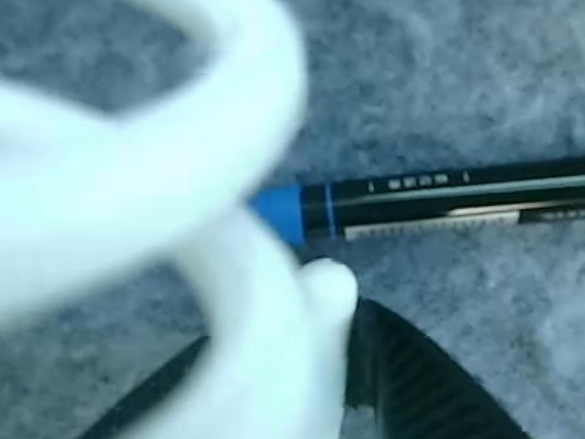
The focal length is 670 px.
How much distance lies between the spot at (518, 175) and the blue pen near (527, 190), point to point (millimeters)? 3 millimeters
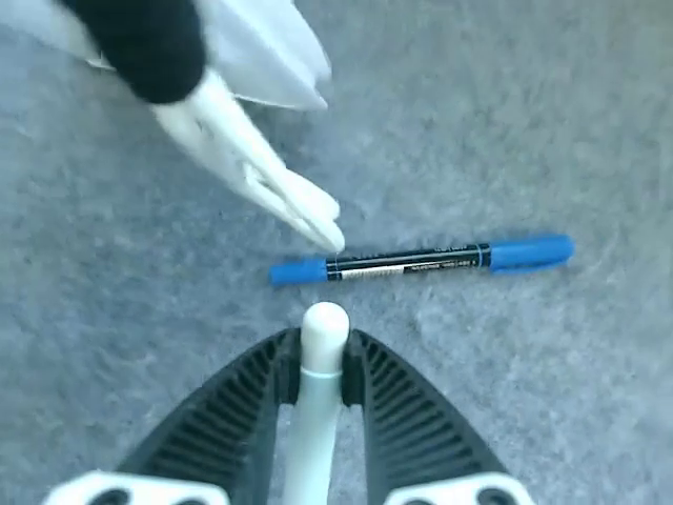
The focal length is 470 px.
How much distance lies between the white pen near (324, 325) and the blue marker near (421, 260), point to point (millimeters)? 105 millimeters
